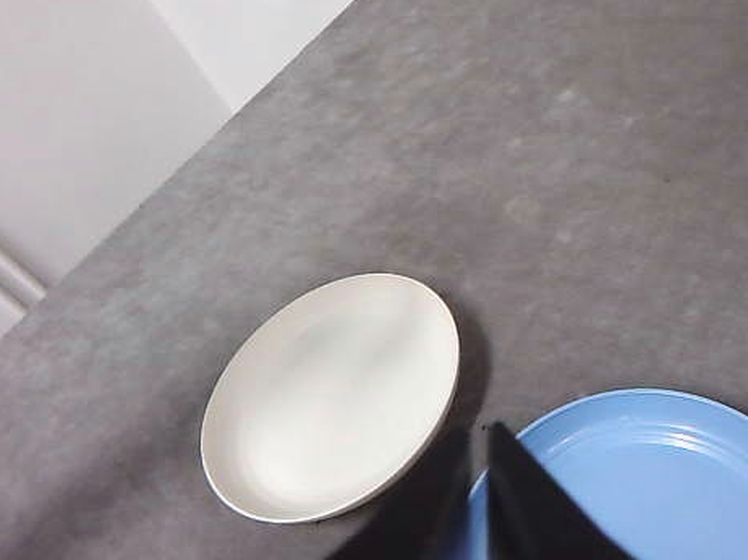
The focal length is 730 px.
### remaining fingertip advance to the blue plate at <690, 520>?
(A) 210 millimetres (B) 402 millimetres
(A)

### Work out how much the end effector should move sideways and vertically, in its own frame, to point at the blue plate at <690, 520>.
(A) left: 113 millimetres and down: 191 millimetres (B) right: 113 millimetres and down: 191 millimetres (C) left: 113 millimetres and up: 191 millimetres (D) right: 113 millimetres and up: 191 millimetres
(B)

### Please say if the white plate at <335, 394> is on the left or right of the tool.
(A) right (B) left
(B)

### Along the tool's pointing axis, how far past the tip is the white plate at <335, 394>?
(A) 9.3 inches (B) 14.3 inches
(B)

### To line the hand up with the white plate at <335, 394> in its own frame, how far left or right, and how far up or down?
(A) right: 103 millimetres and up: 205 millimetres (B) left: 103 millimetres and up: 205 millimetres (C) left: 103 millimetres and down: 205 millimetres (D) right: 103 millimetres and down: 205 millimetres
(C)

